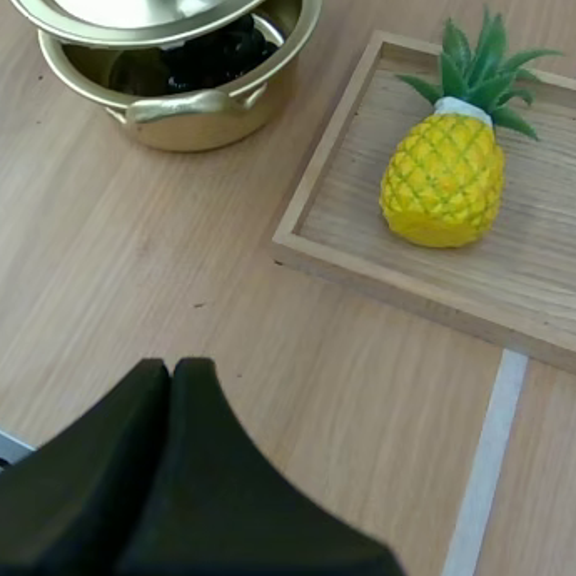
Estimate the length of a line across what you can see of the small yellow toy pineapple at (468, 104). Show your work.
Physical span ≈ 12.3 cm
Edge pixels: (432, 246), (490, 19)
Apparent span = sqrt((490 - 432)^2 + (246 - 19)^2) = 234 px
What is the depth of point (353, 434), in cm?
31.3
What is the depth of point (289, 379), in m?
0.33
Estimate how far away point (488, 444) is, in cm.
30.3
